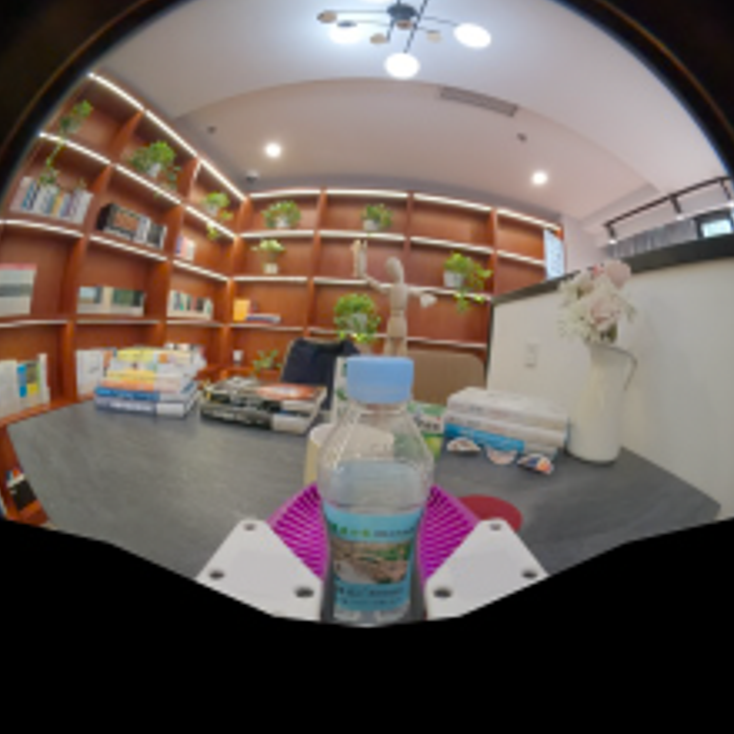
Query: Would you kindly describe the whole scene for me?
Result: A clear plastic bottle with a blue cap is held between the purple, ribbed fingers of a gripper above a grey table. Stacks of books, a wooden mannequin figure and a white pitcher of pale flowers are also in view. Behind them, lit wooden shelves hold books and green potted plants, and a ceiling light with several round lamps hangs above.
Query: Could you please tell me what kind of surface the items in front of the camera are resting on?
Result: A dark grey tabletop.
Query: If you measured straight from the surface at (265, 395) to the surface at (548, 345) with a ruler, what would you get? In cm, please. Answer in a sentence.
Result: I get 84.9 cm.
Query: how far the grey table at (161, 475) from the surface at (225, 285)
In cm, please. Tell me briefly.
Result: Straight line: 270.3 cm.
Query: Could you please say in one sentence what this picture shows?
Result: The picture shows a gripper with purple fingers holding a water bottle in a room with a book-covered grey table and wooden shelves of books and plants.
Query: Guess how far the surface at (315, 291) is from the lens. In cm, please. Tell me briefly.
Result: 254.2 cm, roughly.
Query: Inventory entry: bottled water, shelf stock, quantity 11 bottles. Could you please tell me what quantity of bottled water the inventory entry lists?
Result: The entry lists 11 bottles of water.
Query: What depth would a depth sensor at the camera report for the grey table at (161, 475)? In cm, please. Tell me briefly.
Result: Maybe 26.4 cm.
